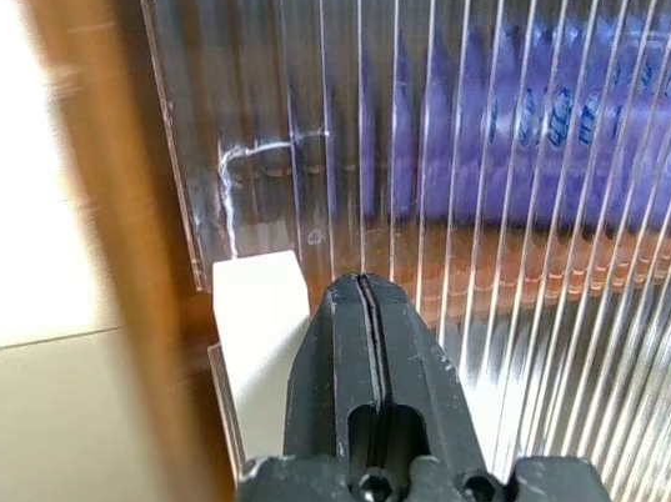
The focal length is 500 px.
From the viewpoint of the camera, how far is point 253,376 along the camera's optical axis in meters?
0.093

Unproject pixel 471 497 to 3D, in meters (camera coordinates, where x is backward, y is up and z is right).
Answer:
(-0.059, -0.031, 0.017)

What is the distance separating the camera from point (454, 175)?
133 mm

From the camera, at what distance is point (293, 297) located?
100 mm

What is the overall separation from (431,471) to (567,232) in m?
0.112

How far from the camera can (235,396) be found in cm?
9.1

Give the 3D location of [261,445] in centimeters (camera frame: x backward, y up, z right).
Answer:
(-9.2, -3.7, -1.4)

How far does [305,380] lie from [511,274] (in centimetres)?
9.7

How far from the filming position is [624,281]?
16.1 cm

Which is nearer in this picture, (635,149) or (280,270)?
(280,270)

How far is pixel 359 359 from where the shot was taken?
73 millimetres

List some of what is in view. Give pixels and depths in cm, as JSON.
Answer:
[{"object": "white handle", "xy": [260, 327], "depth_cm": 9.8}]

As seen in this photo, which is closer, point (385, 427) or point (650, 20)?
point (385, 427)

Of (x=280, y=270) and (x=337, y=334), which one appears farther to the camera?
(x=280, y=270)

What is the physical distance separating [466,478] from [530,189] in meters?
0.100

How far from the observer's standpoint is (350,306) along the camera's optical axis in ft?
0.282

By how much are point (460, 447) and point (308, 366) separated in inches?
1.04

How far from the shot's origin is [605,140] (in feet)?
0.450
